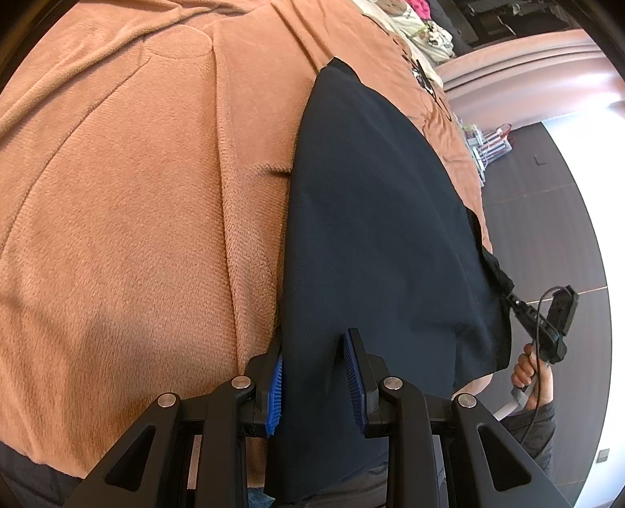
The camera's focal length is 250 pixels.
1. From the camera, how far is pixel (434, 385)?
179 mm
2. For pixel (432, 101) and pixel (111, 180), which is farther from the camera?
Pixel (432, 101)
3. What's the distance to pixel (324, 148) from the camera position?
151 mm
